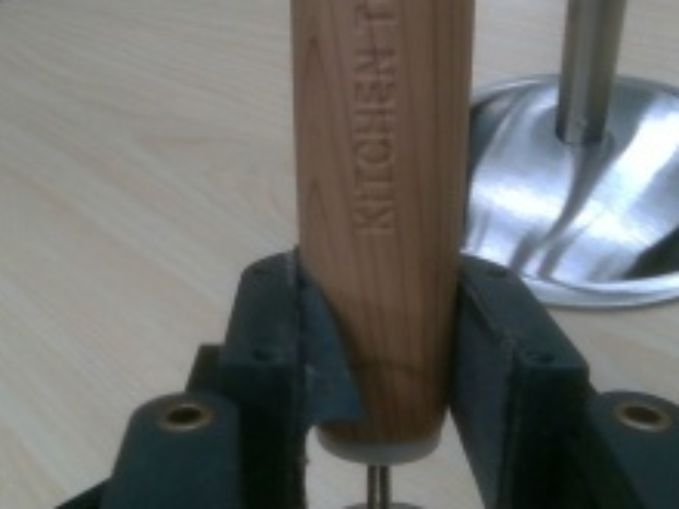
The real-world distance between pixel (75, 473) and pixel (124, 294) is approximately 75 mm.
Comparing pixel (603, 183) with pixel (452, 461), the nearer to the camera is pixel (452, 461).
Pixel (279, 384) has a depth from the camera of 74 mm.
